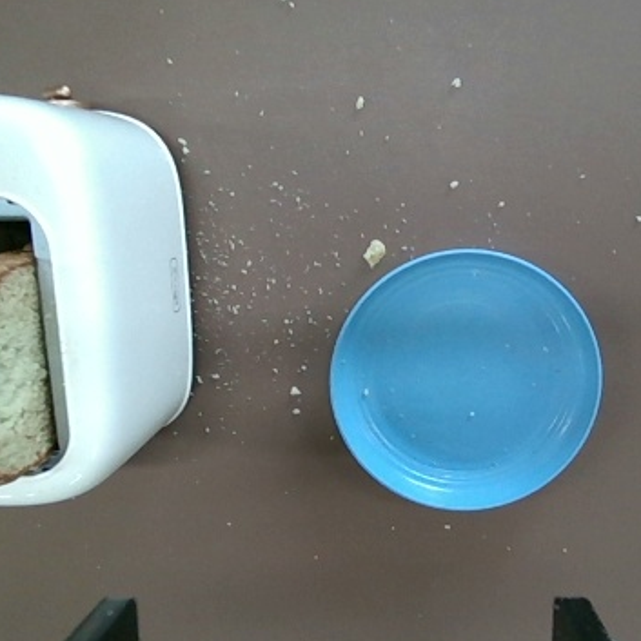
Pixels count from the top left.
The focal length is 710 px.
Does the left side of the frame lie nearer to the blue plate seen at (465,367) than the right side does? No.
The blue plate seen at (465,367) lands on which side, right or left, if the image is flipped side-to-side? Left.
